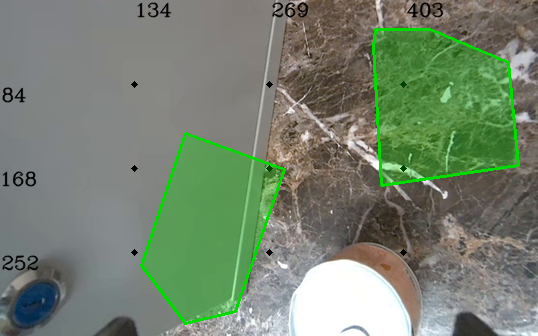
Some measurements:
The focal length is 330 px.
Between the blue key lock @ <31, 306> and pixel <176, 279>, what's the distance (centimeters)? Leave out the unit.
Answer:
8.8
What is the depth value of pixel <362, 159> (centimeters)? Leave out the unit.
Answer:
25.5
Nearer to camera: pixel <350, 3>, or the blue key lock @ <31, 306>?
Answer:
blue key lock @ <31, 306>
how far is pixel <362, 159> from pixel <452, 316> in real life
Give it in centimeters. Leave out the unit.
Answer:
11.9
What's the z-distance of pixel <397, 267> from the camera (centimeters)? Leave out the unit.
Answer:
21.5
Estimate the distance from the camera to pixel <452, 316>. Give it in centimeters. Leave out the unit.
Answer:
22.1
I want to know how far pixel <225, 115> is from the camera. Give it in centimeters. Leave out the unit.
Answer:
24.8
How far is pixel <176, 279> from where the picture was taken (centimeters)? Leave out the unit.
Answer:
22.5
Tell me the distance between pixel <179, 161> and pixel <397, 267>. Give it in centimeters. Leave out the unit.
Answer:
15.6
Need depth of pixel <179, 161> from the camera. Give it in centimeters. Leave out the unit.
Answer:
21.3
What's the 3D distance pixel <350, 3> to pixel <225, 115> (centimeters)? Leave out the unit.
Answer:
13.9
